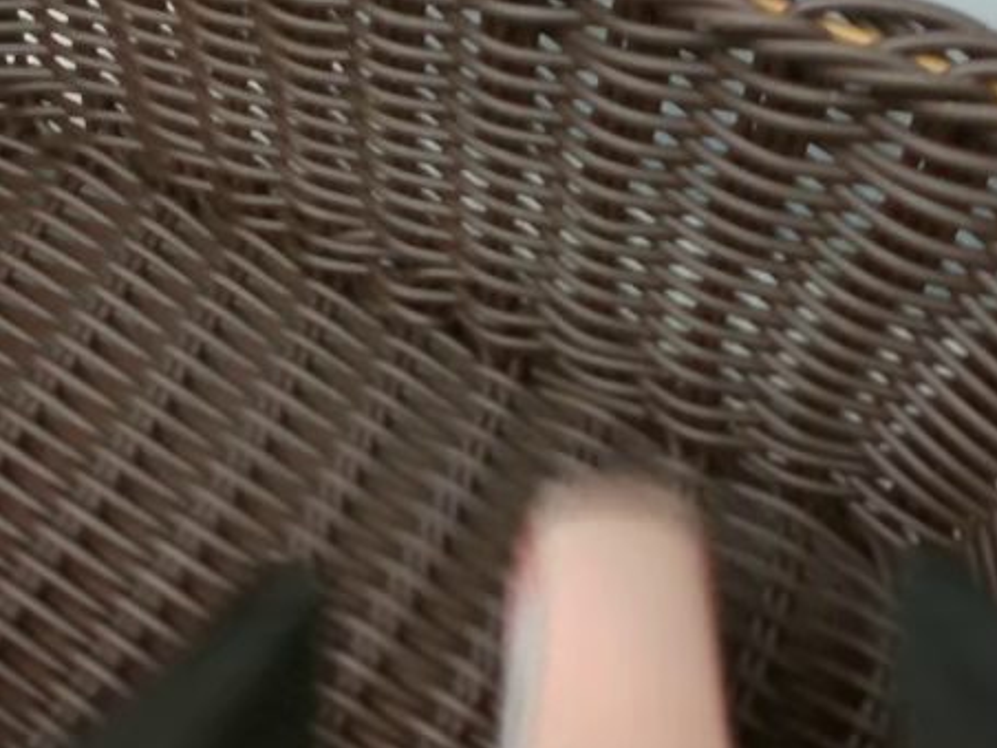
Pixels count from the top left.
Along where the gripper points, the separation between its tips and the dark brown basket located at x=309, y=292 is 141 millimetres.
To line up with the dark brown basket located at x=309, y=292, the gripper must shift left.
